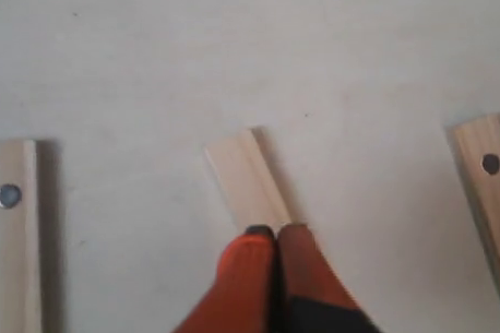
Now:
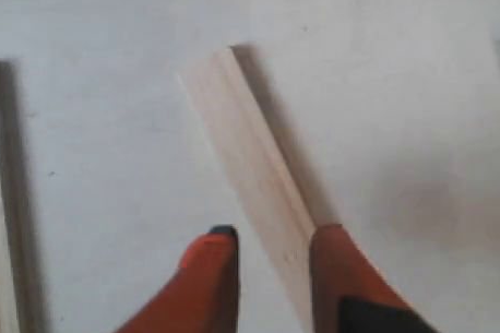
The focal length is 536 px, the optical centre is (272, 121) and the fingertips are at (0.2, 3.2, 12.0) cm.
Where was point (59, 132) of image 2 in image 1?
[93, 204]
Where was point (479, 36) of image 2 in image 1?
[433, 123]
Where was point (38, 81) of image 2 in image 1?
[78, 158]
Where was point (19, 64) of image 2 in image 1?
[62, 143]
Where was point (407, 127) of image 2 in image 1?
[385, 193]
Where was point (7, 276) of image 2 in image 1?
out of view
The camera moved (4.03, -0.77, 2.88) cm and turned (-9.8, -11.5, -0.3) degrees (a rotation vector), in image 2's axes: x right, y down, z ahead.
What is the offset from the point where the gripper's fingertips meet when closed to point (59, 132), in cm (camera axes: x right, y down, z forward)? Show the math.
Match in image 1: (93, 204)
Lens distortion: small
With the camera's turn undone = (93, 204) rotated by (9.8, 11.5, 0.3) degrees = (208, 109)
Parallax in x = 208 - 59 = 149 px
Pixels from centre = 208 - 272 = -64 px
Depth = (focal length · move right - pixels from centre · move ahead) / parallax = (536 · 4.03 - (-64) · 2.88) / 149 = (2160.08 - (-184.32)) / 149 = 2344.4 / 149 = 15.7 cm
Right of the camera = (x - centre x) · depth / focal length = (59 - 272) · 15.7 / 536 = -6.2 cm
Down from the camera = (y - centre y) · depth / focal length = (132 - 121) · 15.7 / 536 = 0.3 cm
Offset = (right, down, depth) - fingertips = (-6.2, 0.3, 15.7) - (0.2, 3.2, 12.0) = (-6.4, -2.9, 3.7) cm
Between the fingers? no
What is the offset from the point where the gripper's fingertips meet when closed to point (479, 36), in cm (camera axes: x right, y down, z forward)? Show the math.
Match in image 1: (433, 123)
Lens distortion: small
With the camera's turn undone = (433, 123) rotated by (9.8, 11.5, 0.3) degrees = (564, 27)
Parallax in x = 564 - 479 = 85 px
Pixels from centre = 564 - 272 = 292 px
Depth = (focal length · move right - pixels from centre · move ahead) / parallax = (536 · 4.03 - 292 · 2.88) / 85 = (2160.08 - 840.96) / 85 = 1319.12 / 85 = 15.5 cm
Right of the camera = (x - centre x) · depth / focal length = (479 - 272) · 15.5 / 536 = 6.0 cm
Down from the camera = (y - centre y) · depth / focal length = (36 - 121) · 15.5 / 536 = -2.5 cm
Offset = (right, down, depth) - fingertips = (6.0, -2.5, 15.5) - (0.2, 3.2, 12.0) = (5.8, -5.7, 3.5) cm
Between the fingers? no
